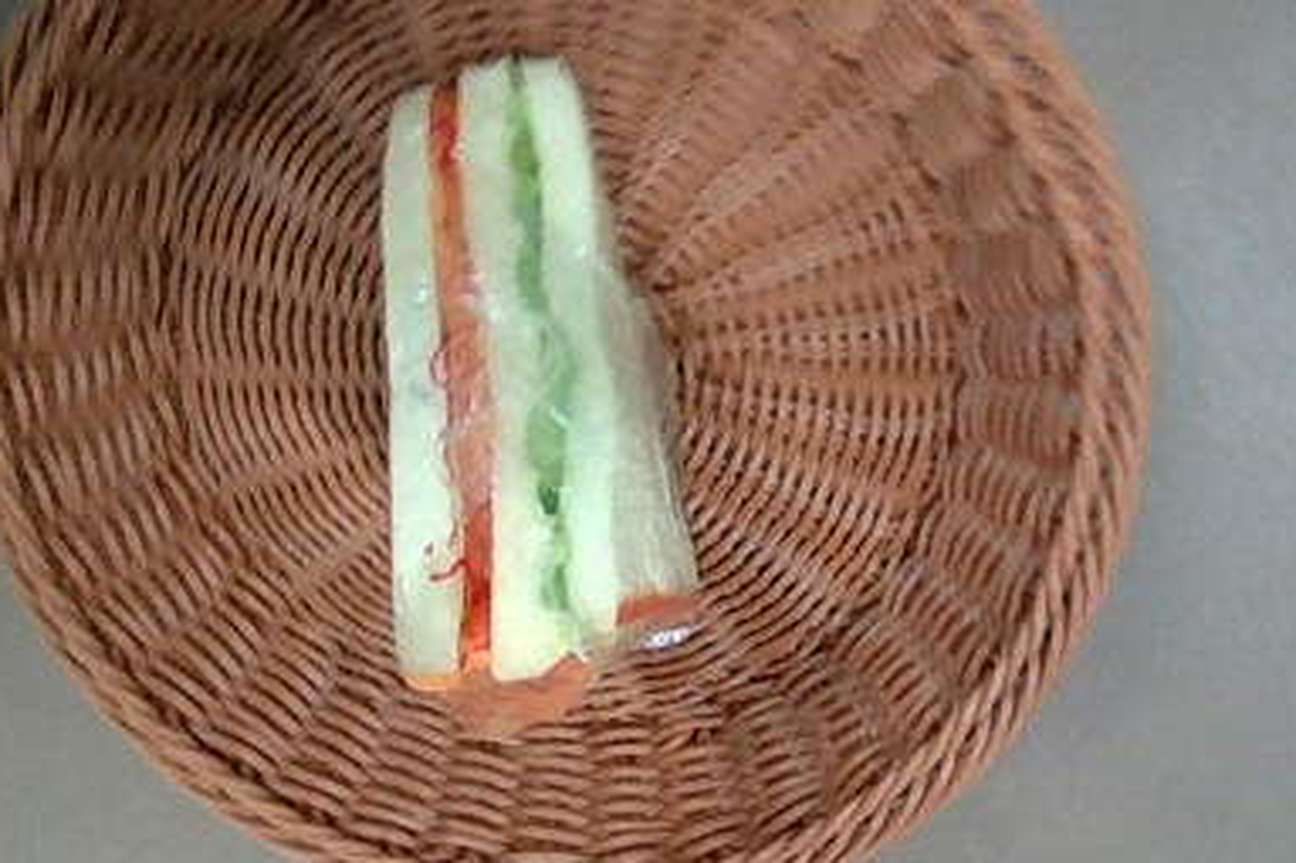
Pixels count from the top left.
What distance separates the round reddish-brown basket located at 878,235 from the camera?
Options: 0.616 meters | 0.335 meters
0.335 meters
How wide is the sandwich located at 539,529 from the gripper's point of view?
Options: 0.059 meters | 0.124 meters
0.059 meters
